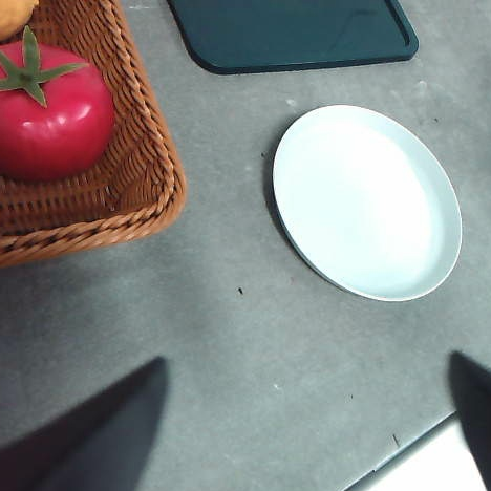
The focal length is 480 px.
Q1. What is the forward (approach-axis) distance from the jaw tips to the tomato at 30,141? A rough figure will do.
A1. 15 centimeters.

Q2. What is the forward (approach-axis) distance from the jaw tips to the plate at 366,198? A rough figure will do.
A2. 31 centimeters.

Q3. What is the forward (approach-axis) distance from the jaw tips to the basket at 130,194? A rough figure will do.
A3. 20 centimeters.

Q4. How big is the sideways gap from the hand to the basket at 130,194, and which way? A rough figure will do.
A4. Left 12 centimeters.

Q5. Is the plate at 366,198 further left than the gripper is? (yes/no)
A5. No.

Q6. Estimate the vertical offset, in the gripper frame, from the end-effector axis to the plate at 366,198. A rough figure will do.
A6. Down 3 centimeters.

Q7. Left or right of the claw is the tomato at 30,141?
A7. Left.

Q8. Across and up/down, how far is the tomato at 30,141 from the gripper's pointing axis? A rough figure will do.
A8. Left 15 centimeters / up 4 centimeters.

